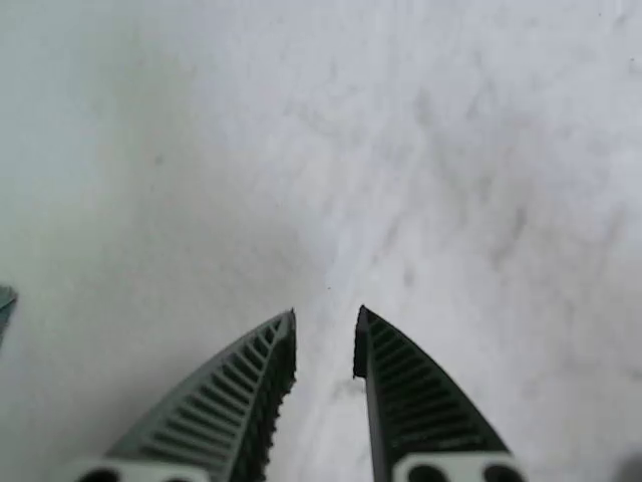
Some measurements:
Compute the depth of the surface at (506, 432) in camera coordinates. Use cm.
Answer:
15.7 cm or so.
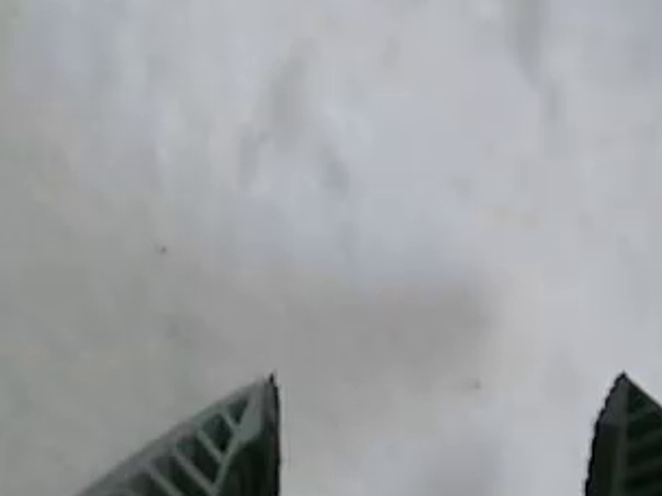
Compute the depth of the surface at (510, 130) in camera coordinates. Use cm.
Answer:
14.6 cm or so.
